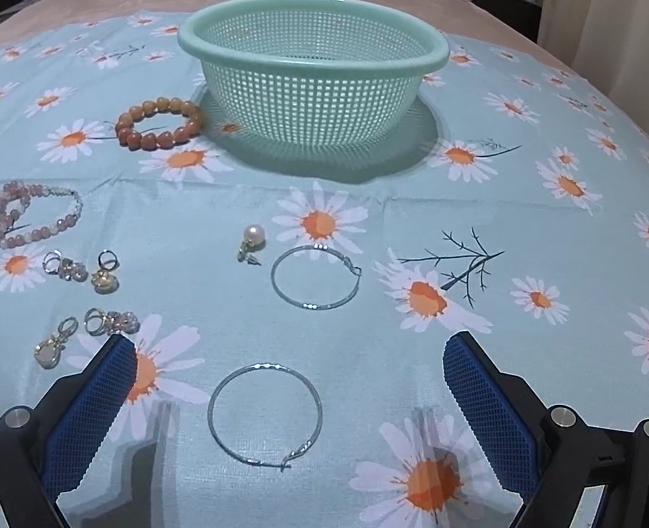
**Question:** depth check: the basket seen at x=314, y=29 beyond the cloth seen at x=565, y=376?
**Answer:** yes

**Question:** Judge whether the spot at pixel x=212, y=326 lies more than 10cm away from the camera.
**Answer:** yes

